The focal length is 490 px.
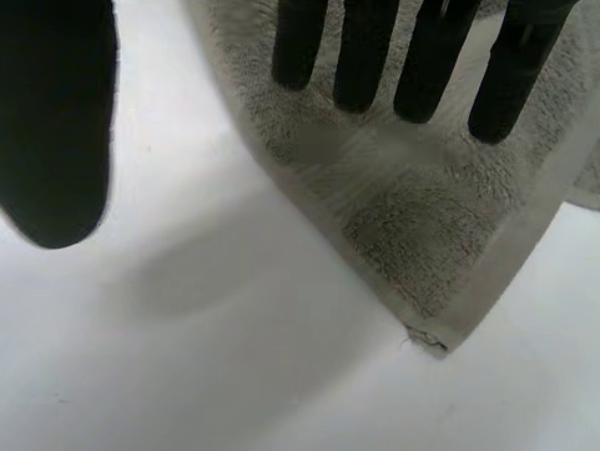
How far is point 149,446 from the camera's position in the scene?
0.506 feet

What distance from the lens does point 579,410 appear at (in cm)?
20.2

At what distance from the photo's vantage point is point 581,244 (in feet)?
0.81

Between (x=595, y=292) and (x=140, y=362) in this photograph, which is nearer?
(x=140, y=362)

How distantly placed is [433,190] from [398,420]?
10.3 centimetres

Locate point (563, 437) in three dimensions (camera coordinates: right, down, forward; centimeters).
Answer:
(10.4, 8.4, 19.4)

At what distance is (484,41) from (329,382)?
8.43 inches

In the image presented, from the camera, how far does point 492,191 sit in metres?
0.24

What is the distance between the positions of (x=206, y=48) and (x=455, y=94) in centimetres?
13.1

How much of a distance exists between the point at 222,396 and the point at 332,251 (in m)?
0.07

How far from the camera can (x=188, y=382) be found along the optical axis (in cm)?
16.5

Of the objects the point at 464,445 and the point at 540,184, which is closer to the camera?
the point at 464,445

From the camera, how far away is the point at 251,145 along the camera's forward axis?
0.21 metres

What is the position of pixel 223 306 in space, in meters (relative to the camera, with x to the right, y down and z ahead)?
(-0.028, 0.029, 0.179)

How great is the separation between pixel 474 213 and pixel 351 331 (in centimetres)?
8.8

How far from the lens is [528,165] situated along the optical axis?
10.09 inches

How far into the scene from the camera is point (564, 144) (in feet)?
0.90

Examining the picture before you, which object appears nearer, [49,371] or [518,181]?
[49,371]

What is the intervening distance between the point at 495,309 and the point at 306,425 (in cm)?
9.8

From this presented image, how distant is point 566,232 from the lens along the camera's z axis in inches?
9.78

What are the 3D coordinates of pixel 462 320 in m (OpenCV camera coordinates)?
(0.067, 0.039, 0.204)
